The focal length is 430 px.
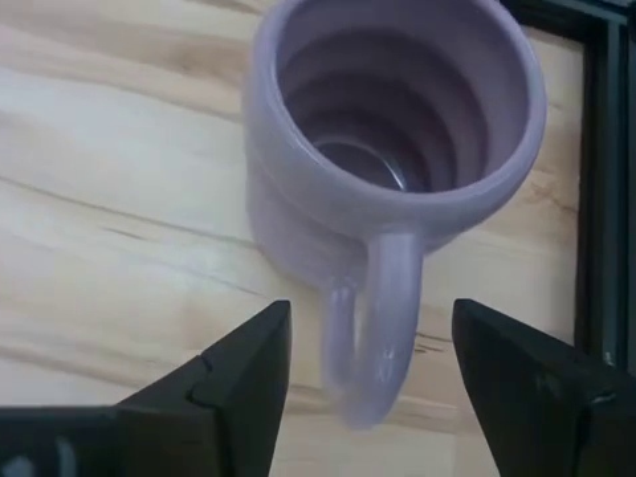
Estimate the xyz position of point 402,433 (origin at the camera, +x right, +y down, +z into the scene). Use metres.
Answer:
(0.038, 0.088, 0.190)

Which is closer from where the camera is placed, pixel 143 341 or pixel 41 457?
pixel 41 457

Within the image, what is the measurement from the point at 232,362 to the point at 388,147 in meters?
0.149

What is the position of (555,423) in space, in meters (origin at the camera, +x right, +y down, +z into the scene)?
(0.037, 0.029, 0.064)

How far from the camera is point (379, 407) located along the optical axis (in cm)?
11.2

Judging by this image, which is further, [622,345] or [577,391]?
[622,345]

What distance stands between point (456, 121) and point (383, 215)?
73mm

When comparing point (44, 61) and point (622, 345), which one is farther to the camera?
point (44, 61)

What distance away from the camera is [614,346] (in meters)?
0.193

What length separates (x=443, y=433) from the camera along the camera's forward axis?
192 mm

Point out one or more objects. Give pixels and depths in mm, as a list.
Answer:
- lilac mug [390, 158]: 202 mm

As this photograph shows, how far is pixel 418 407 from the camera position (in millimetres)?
194

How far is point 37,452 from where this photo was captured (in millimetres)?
37

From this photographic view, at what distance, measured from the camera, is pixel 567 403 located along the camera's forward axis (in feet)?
0.201

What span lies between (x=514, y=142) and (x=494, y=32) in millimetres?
35

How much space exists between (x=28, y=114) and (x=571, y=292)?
0.284 meters

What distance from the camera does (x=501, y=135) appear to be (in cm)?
13.2

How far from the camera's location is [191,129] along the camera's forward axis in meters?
0.216
